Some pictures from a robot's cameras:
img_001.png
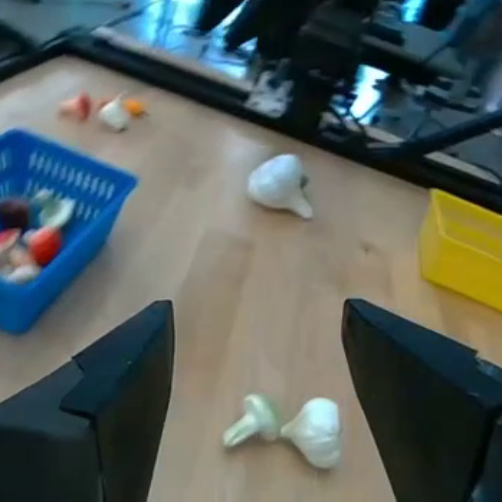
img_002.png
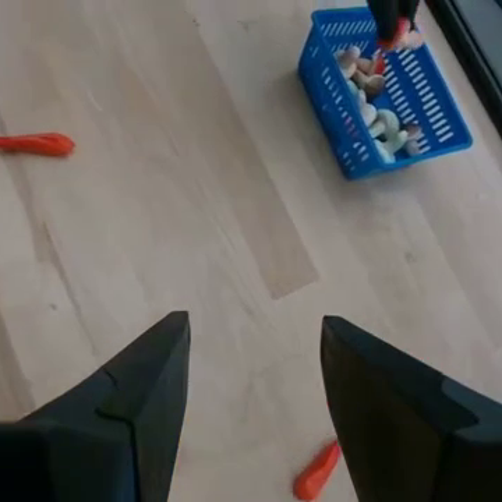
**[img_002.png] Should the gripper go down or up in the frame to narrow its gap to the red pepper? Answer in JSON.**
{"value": "up"}

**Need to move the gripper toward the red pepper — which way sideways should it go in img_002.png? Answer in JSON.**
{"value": "left"}

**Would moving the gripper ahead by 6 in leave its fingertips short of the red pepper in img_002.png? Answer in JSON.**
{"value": true}

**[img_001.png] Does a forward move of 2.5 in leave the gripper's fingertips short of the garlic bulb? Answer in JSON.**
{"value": true}

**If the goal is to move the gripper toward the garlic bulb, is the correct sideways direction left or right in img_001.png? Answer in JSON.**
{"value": "right"}

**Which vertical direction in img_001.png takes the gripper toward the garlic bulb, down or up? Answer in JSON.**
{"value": "down"}

